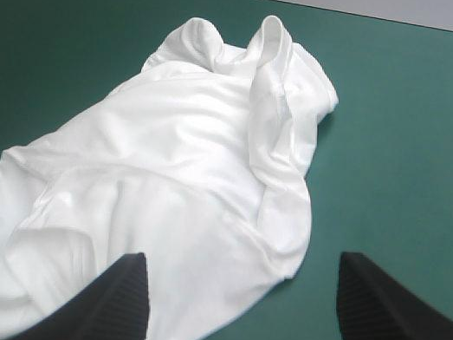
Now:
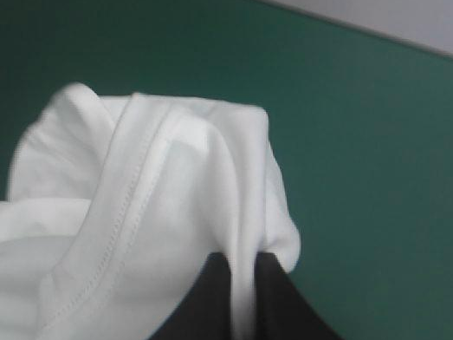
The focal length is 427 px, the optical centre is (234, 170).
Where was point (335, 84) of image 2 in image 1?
[326, 30]
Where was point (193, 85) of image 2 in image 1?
[240, 34]
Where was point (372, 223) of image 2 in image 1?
[356, 94]
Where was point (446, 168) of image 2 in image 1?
[394, 66]
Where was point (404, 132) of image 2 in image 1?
[368, 51]
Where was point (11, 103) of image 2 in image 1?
[124, 48]
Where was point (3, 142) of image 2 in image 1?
[122, 68]
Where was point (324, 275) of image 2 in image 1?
[331, 119]
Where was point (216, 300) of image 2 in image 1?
on the gripper
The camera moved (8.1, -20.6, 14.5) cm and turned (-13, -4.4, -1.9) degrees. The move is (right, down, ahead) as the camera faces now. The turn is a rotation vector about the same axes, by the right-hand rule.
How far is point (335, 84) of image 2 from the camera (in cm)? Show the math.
In image 1: (326, 30)
Lens distortion: small
Without the rotation = (326, 30) rotated by (13, 4.4, 1.9) degrees = (380, -88)
Shift in y = -88 - 84 = -172 px
Pixels from centre = -88 - 170 = -258 px
Depth = (focal length * move down - pixels from centre * move ahead) / shift = (427 * (-20.6) - (-258) * 14.5) / (-172) = (-8796.2 - (-3741)) / (-172) = -5055.2 / (-172) = 29.4 cm
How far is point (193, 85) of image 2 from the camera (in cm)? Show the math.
In image 1: (240, 34)
Lens distortion: small
Without the rotation = (240, 34) rotated by (13, 4.4, 1.9) degrees = (282, -83)
Shift in y = -83 - 85 = -168 px
Pixels from centre = -83 - 170 = -253 px
Depth = (focal length * move down - pixels from centre * move ahead) / shift = (427 * (-20.6) - (-253) * 14.5) / (-168) = (-8796.2 - (-3668.5)) / (-168) = -5127.7 / (-168) = 30.5 cm
